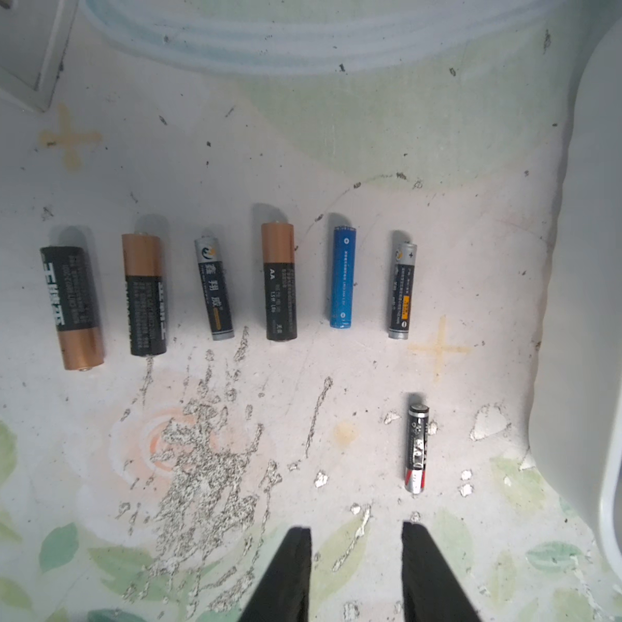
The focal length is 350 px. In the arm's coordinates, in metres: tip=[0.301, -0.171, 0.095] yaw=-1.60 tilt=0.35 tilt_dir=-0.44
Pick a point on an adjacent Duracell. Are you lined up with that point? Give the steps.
Adjacent Duracell: at (140, 247)
Going straight down, the gripper lands at: (335, 405)
Gap right in the image ≈ -0.080 m
Gap up in the image ≈ 0.072 m
Image right, in the arm's axes = (cos(yaw), sin(yaw)) = (cos(-1.60), sin(-1.60)) = (-0.029, -1.000)
Image up, in the arm's axes = (-sin(yaw), cos(yaw)) = (1.000, -0.029)
Move = gap right × image right + gap up × image up = -0.080 × (-0.029, -1.000) + 0.072 × (1.000, -0.029) = (0.074, 0.078) m
New position = tip + move = (0.301, -0.171) + (0.074, 0.078) = (0.375, -0.093) m
Distance to move = √(0.074² + 0.078²) = 0.108 m
Lined up (within 0.02 m)? 0.108 ≥ 0.02, so no
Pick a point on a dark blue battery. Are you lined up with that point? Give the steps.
Dark blue battery: at (344, 236)
Going straight down, the gripper lands at: (335, 405)
Gap right in the image ≈ 0.004 m
Gap up in the image ≈ 0.077 m
Image right, in the arm's axes = (cos(yaw), sin(yaw)) = (cos(-1.60), sin(-1.60)) = (-0.029, -1.000)
Image up, in the arm's axes = (-sin(yaw), cos(yaw)) = (1.000, -0.029)
Move = gap right × image right + gap up × image up = 0.004 × (-0.029, -1.000) + 0.077 × (1.000, -0.029) = (0.077, -0.006) m
New position = tip + move = (0.301, -0.171) + (0.077, -0.006) = (0.378, -0.177) m
Distance to move = √(0.077² + (-0.006)²) = 0.077 m
Lined up (within 0.02 m)? 0.077 ≥ 0.02, so no
